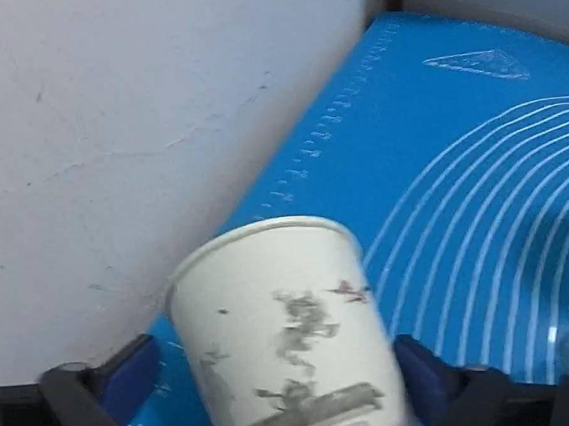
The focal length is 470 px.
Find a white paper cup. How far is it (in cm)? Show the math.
Pixel: (270, 308)
Endpoints: (199, 389), (383, 328)
Size in pixels = √((383 - 199)² + (389 - 328)²) = 194 px
Real size ≈ 5.3 cm
Distance = focal length · real size / size in pixels = 470 · 5.3 / 194 = 12.8 cm
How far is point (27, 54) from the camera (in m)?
0.123
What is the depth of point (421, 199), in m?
0.235
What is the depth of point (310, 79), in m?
0.324
